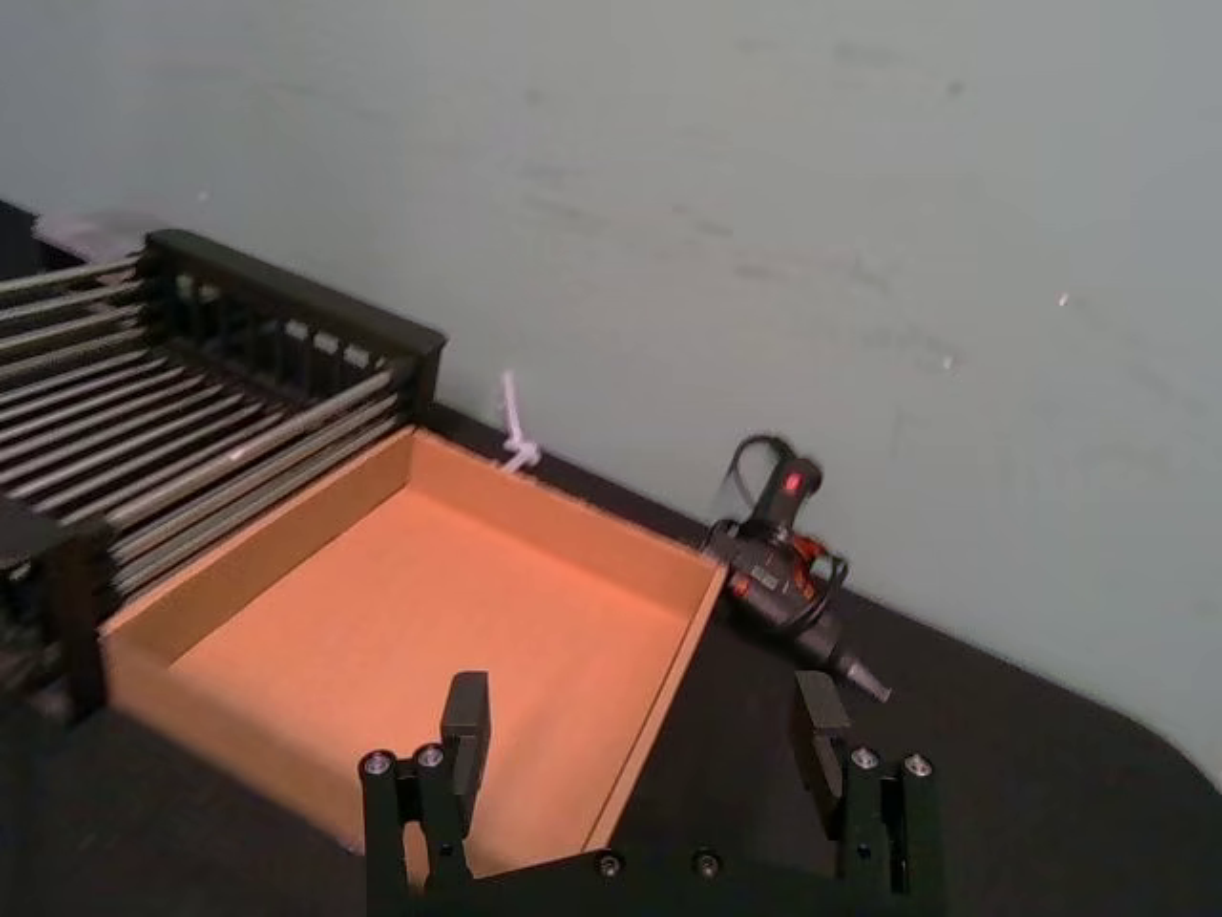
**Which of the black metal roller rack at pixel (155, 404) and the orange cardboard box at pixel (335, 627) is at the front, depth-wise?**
orange cardboard box

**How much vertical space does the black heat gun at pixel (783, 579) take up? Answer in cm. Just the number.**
6.9

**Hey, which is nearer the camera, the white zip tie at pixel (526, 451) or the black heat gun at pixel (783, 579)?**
black heat gun

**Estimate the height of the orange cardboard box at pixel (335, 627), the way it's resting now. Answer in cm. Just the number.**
3.6

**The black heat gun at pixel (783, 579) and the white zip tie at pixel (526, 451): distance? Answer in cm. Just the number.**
19.2

